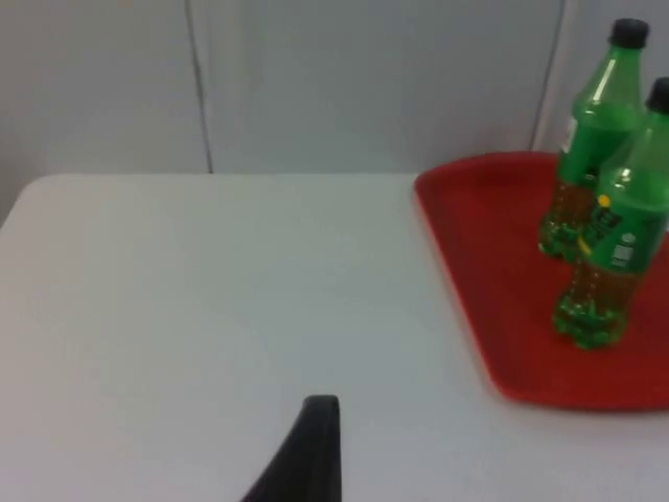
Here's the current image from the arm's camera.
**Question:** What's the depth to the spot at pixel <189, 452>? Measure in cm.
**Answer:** 48.1 centimetres

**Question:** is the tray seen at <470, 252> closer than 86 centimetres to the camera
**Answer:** yes

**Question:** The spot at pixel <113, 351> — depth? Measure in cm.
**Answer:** 55.5 centimetres

